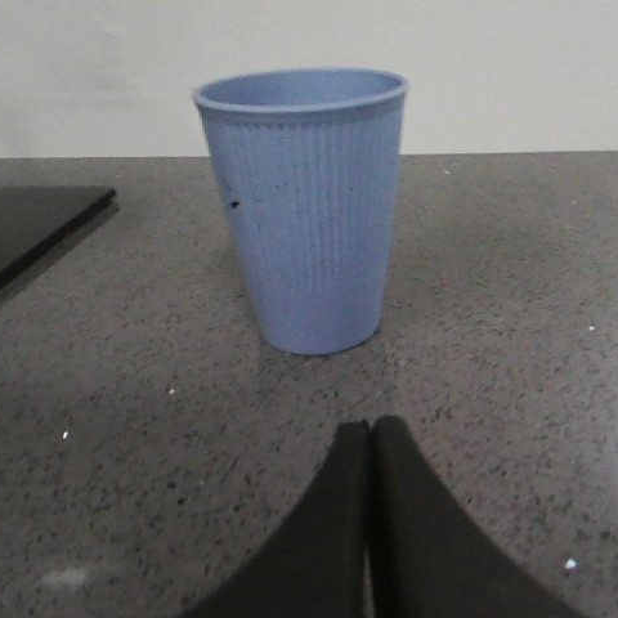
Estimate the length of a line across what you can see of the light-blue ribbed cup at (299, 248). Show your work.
Real span ≈ 12.3 cm
Edges: (299, 70), (299, 352)
Span in the image = 352 - 70 = 282 px
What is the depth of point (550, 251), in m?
0.362
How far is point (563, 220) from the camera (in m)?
0.403
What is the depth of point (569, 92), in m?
0.505
